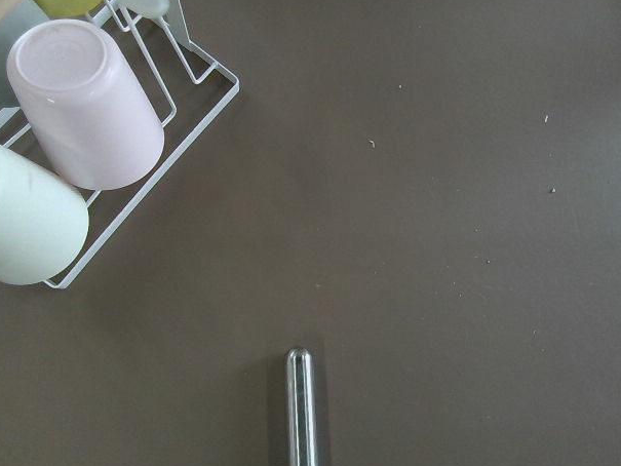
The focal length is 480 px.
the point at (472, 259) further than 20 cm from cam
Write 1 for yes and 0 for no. 1
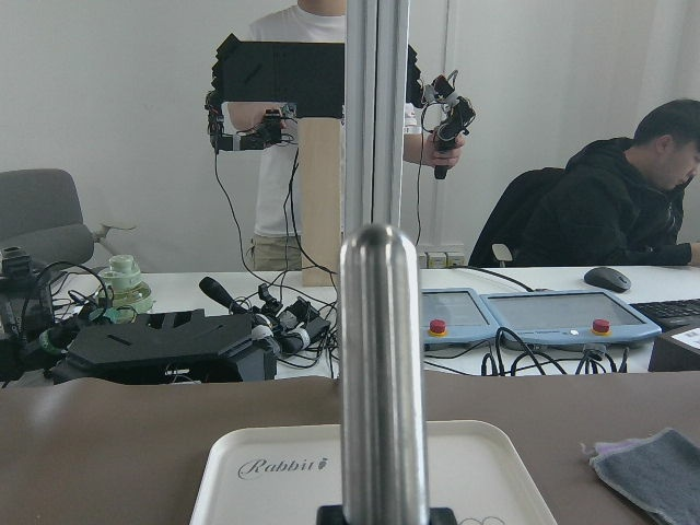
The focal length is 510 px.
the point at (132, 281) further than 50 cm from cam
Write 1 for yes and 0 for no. 1
